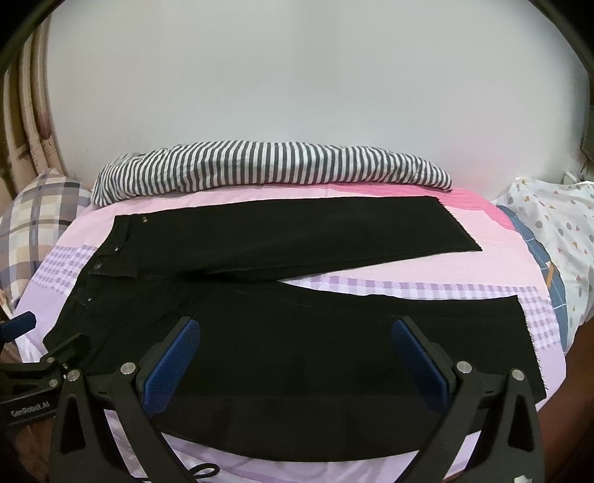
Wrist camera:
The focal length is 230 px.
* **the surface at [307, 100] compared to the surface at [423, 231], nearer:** the surface at [423, 231]
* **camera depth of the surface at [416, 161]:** 48.2cm
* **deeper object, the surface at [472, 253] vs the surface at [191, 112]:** the surface at [191, 112]
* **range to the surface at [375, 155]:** 47.9cm
